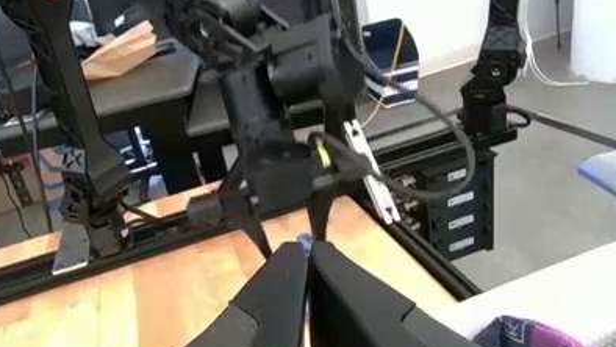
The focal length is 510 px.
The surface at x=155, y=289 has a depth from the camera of 0.629 metres.
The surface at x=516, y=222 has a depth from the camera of 2.125 metres.
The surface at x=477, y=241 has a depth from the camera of 0.877 metres.
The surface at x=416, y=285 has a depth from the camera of 0.577 metres.
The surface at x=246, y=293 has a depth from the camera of 0.078 metres.
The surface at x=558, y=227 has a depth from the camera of 2.065 metres.
